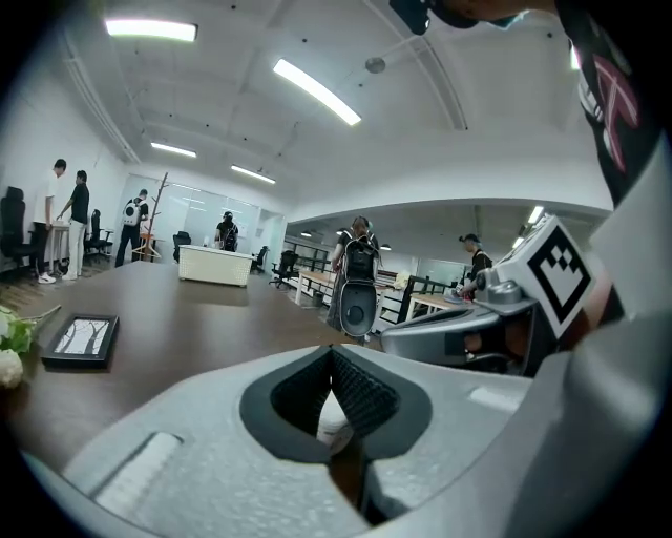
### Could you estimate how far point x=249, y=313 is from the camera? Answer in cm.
Approx. 43.0 cm.

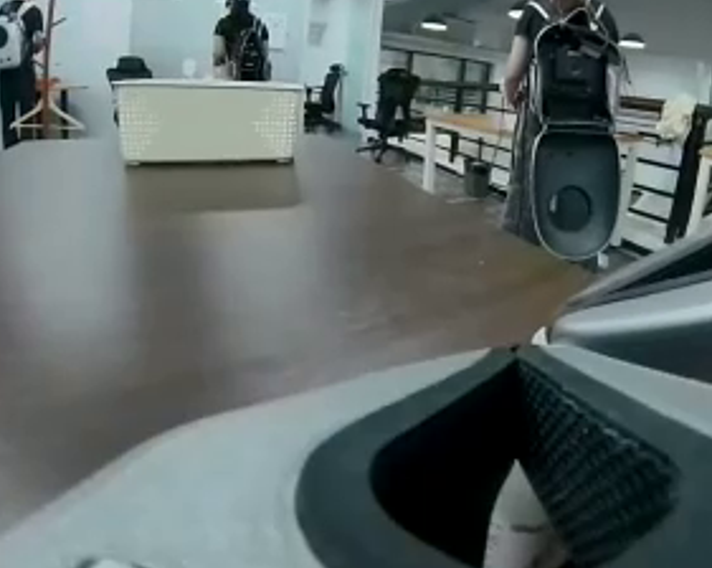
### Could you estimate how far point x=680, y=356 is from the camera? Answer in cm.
Approx. 7.3 cm.

